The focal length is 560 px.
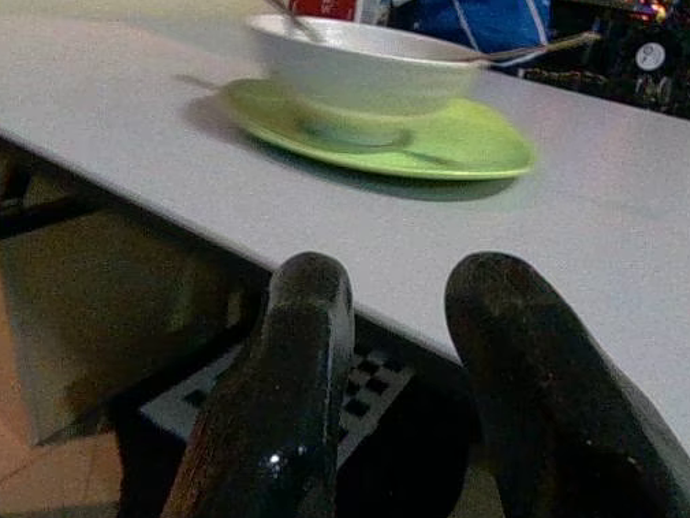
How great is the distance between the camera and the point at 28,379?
2.921ft

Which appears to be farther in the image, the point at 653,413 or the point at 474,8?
the point at 474,8

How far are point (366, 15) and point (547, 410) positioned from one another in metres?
0.999

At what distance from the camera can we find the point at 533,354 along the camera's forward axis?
69 millimetres

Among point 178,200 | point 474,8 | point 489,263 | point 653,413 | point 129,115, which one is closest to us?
point 653,413

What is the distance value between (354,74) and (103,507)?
845mm

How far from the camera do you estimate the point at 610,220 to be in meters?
0.316

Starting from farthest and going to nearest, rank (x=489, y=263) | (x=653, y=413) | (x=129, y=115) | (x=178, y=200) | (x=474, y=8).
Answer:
1. (x=474, y=8)
2. (x=129, y=115)
3. (x=178, y=200)
4. (x=489, y=263)
5. (x=653, y=413)

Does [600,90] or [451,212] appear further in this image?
[600,90]

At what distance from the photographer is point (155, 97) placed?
0.405 meters

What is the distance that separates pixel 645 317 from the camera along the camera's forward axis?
8.98 inches

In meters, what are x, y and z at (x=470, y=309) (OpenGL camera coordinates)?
(0.020, -0.008, -0.090)

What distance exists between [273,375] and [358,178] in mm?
256

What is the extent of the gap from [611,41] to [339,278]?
111.3 centimetres

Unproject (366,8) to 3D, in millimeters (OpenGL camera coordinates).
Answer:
(38, 435, -953)

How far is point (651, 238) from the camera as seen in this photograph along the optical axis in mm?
303

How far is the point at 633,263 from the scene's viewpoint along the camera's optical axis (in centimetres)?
27.2

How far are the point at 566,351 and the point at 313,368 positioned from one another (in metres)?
0.031

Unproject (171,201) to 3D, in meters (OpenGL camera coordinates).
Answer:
(-0.080, 0.027, -0.258)

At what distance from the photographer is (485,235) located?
27.4cm

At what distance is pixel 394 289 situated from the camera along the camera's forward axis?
0.217 meters

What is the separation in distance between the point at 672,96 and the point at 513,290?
1.092m

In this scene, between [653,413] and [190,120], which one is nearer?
[653,413]
